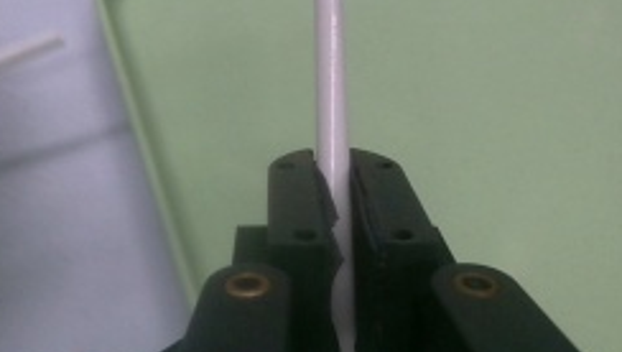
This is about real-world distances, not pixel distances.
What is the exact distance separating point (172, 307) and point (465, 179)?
0.104 meters

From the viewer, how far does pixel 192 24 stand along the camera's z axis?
7.64 inches

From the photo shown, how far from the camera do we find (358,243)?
3.44 inches

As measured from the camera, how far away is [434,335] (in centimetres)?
7.1

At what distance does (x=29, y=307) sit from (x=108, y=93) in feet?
0.236

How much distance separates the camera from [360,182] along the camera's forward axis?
0.094m

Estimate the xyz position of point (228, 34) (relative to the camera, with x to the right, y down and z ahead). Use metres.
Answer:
(-0.030, -0.051, 0.196)

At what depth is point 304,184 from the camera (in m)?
0.091

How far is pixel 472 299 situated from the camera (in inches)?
2.70

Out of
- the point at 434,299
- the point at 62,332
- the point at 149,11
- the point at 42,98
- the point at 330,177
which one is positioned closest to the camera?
the point at 434,299

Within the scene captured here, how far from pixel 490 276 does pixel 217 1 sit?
0.161m

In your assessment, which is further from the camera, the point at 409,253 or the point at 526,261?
the point at 526,261

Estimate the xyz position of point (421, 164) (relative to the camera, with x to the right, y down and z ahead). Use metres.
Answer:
(0.037, -0.004, 0.188)

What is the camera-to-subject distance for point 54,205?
155 millimetres

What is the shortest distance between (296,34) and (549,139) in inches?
3.94

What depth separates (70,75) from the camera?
0.177 m

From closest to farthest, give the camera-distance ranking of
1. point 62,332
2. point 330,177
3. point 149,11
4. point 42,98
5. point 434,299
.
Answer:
point 434,299 < point 330,177 < point 62,332 < point 42,98 < point 149,11

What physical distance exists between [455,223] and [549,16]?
0.118m

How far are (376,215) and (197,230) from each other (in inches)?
3.37

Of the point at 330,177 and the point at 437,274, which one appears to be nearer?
the point at 437,274

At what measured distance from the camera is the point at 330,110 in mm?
103

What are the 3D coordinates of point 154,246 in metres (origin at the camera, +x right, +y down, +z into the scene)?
(-0.045, 0.020, 0.156)

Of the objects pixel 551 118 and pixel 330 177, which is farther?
pixel 551 118
